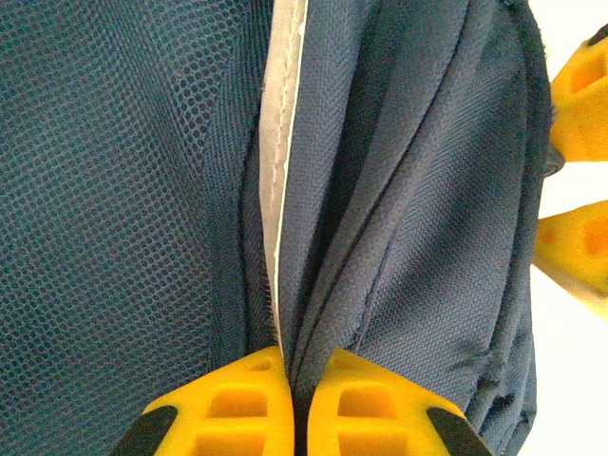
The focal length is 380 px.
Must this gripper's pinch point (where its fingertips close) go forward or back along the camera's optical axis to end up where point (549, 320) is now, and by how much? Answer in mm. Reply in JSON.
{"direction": "forward", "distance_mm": 144}

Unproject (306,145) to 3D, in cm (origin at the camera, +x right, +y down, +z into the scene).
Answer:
(0.2, -1.8, 7.7)

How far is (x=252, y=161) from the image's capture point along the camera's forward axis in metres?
0.093

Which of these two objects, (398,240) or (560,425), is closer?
(398,240)

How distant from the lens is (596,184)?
0.240 m

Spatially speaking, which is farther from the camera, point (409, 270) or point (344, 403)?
point (409, 270)

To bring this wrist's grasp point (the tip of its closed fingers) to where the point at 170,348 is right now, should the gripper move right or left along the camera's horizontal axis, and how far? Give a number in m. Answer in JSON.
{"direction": "left", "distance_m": 0.036}

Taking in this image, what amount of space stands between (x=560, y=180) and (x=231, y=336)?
23.8 centimetres

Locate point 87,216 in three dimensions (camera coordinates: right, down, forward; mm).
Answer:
(-56, -4, 99)

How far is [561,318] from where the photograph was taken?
23.9 cm

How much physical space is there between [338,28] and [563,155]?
4.09 inches

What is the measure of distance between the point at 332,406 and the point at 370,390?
1.0 cm

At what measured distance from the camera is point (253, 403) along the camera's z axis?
0.072m

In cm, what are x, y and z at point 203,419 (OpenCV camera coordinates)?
(-1.5, 3.1, 6.1)

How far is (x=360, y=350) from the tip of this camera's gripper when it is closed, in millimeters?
21

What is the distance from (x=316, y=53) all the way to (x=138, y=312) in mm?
79

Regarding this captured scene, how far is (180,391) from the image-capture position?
69 millimetres

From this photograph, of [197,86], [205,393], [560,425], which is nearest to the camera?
[205,393]

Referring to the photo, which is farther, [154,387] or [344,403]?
[154,387]

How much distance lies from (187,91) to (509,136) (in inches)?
3.72

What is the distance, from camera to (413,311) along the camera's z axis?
0.110 meters

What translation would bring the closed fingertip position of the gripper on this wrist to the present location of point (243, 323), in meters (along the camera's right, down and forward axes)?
(-0.015, -0.010, 0.004)

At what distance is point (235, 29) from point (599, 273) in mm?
107

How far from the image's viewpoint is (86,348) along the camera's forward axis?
3.98 inches

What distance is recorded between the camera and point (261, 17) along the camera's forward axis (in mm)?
93

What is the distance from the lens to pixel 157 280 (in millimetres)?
101

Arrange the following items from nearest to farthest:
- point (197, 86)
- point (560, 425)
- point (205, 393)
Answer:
1. point (205, 393)
2. point (197, 86)
3. point (560, 425)
